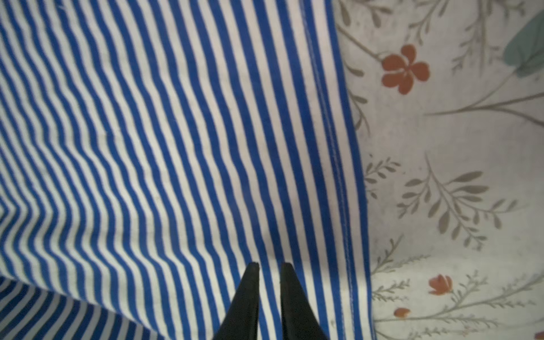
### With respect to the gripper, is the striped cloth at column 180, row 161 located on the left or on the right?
left

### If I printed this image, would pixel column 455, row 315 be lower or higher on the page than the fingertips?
lower

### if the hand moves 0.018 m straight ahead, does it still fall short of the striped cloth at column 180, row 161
yes

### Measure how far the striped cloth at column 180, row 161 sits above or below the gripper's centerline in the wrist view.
up by 0.045 m

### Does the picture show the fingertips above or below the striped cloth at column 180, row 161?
below

